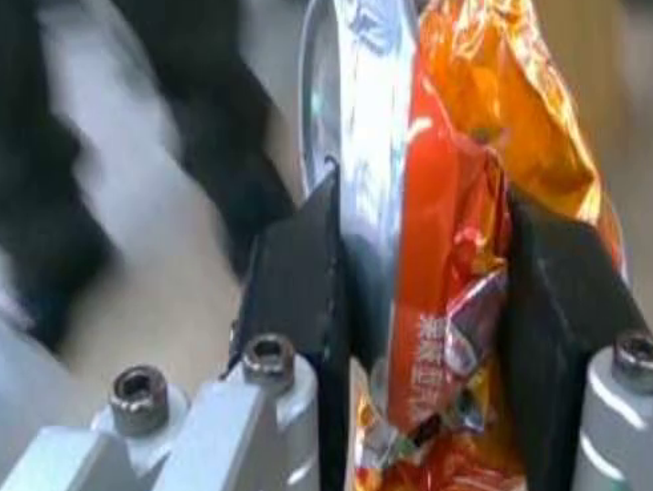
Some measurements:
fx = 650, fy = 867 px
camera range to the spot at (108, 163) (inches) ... 50.8
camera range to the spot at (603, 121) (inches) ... 28.7
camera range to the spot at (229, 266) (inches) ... 33.4
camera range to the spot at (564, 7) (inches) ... 23.8
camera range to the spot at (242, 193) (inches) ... 31.7
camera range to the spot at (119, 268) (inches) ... 38.2
